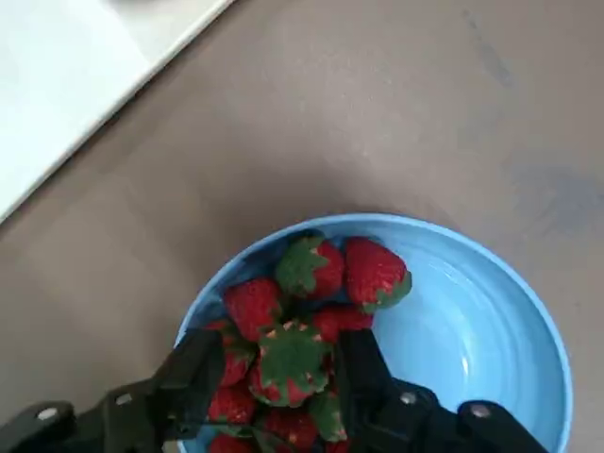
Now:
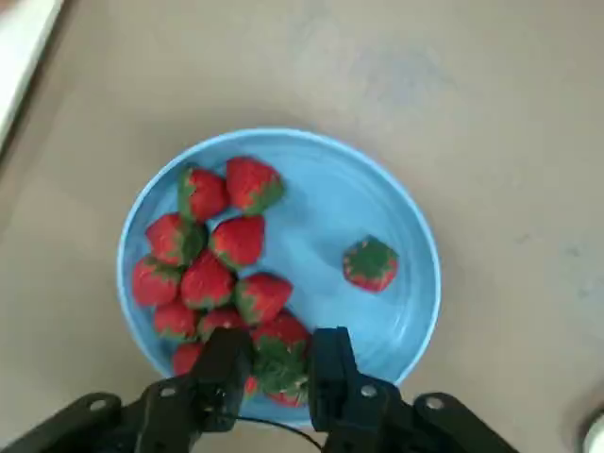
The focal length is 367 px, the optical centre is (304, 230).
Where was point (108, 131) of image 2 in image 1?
[216, 160]
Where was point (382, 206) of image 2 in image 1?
[509, 337]
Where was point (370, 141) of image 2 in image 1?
[513, 260]
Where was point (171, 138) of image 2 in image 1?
[288, 190]
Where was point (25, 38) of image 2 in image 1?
[163, 33]
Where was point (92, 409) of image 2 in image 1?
on the gripper
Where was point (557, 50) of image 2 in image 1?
out of view
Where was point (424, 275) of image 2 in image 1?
[537, 430]
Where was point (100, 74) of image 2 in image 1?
[233, 96]
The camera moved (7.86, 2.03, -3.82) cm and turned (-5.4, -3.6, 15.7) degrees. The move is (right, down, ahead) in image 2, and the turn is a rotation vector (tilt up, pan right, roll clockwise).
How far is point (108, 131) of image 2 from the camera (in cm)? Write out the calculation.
Match in image 1: (216, 160)
Lens distortion: small
With the camera's turn undone = (216, 160) rotated by (5.4, 3.6, -15.7) degrees = (218, 149)
Shift in x = 218 - 108 = 110 px
Pixels from centre = 218 - 304 = -86 px
Depth = (focal length * move right - pixels from centre * move ahead) / shift = (367 * 7.86 - (-86) * (-3.82)) / 110 = (2884.62 - 328.52) / 110 = 2556.1 / 110 = 23.2 cm
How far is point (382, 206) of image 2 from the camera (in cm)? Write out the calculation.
Match in image 1: (509, 337)
Lens distortion: small
With the camera's turn undone = (509, 337) rotated by (5.4, 3.6, -15.7) degrees = (554, 241)
Shift in x = 554 - 382 = 172 px
Pixels from centre = 554 - 304 = 250 px
Depth = (focal length * move right - pixels from centre * move ahead) / shift = (367 * 7.86 - 250 * (-3.82)) / 172 = (2884.62 - (-955)) / 172 = 3839.62 / 172 = 22.3 cm
